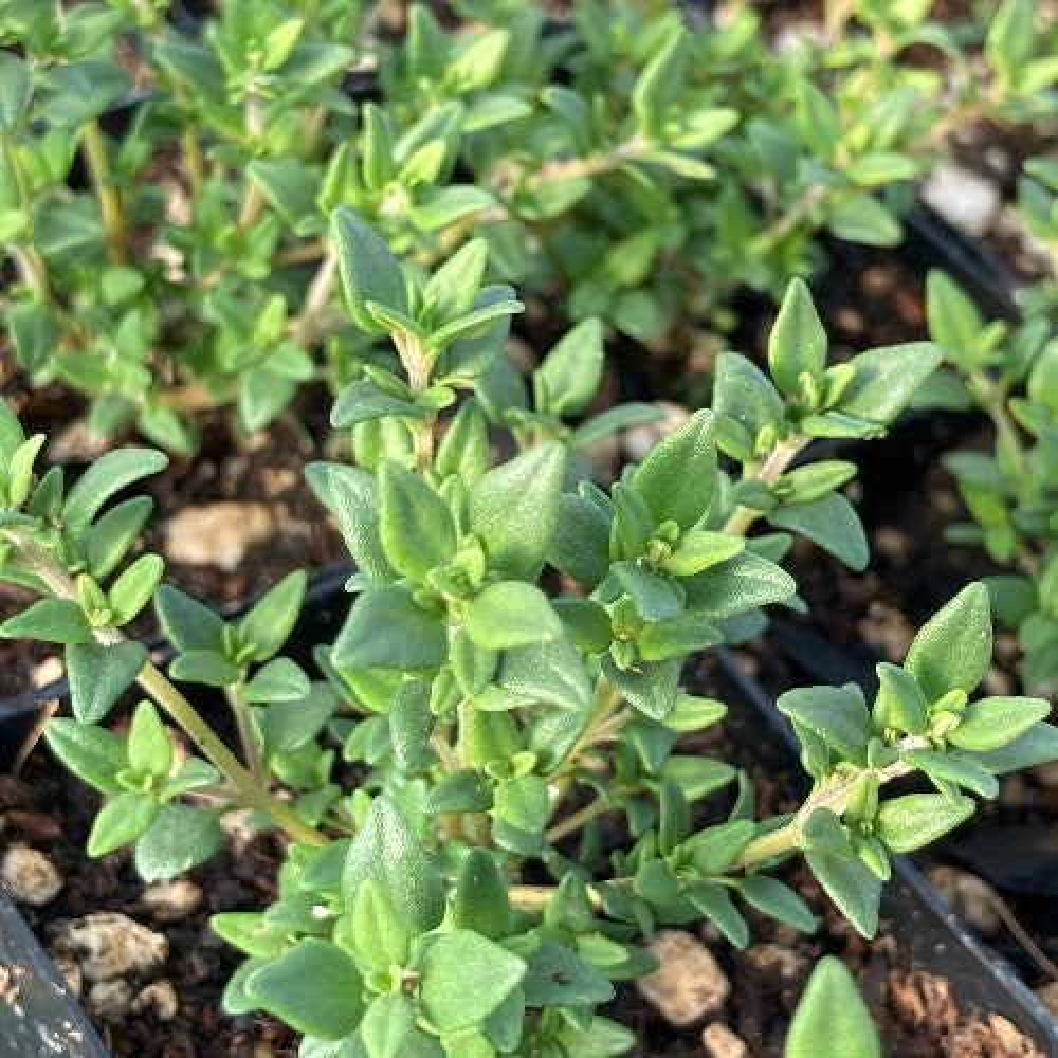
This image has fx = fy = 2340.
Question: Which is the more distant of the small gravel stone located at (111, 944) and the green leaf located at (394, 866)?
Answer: the small gravel stone

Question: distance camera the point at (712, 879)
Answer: approx. 7.7 inches

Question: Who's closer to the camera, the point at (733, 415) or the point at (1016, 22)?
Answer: the point at (733, 415)

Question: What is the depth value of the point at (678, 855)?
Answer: approx. 7.6 inches

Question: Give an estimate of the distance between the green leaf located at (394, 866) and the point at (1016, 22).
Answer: approx. 5.4 inches

